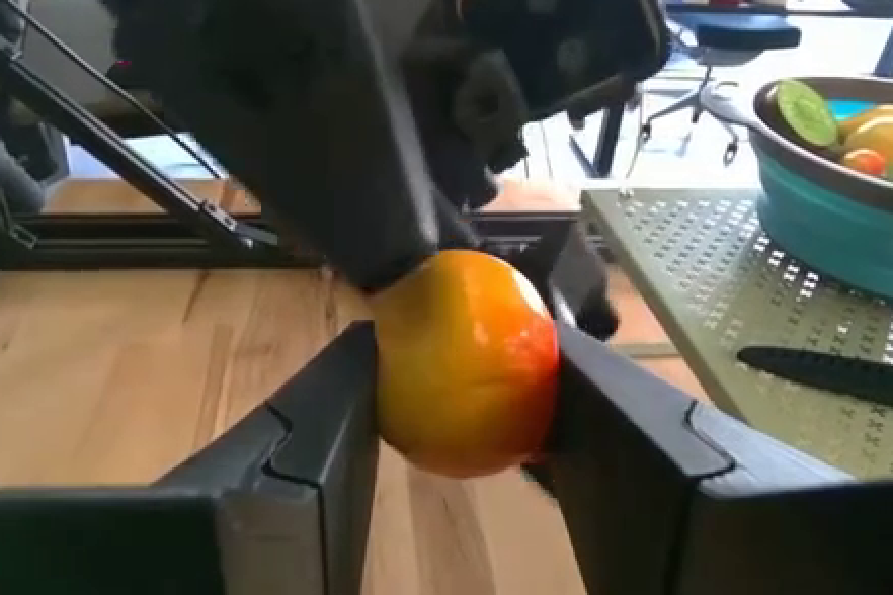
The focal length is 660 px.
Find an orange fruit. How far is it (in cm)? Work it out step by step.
Pixel: (466, 363)
Opposite edges: (459, 249), (475, 477)
Apparent span = √((475 − 459)² + (477 − 249)²) = 229 px
True span ≈ 3.2 cm
Depth = focal length × true span ÷ apparent span = 660 × 3.2 ÷ 229 = 9.2 cm
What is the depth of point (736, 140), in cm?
308.2
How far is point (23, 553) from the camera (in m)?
0.03
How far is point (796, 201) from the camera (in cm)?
36.5
